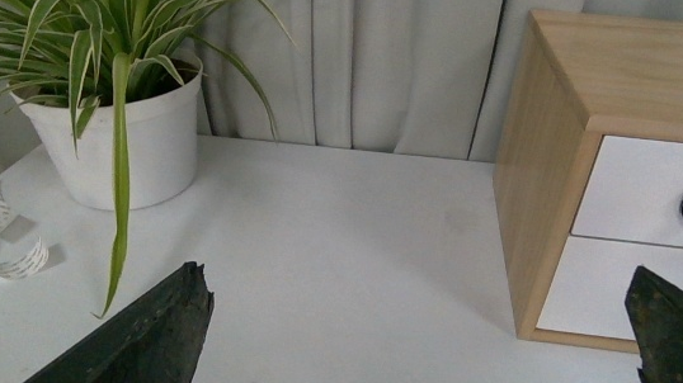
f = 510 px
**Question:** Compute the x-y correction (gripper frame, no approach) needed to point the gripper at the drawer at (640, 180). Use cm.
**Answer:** Move the gripper 16.9 cm right and 9.4 cm down.

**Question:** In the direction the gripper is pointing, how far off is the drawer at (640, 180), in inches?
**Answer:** 8.2 in more.

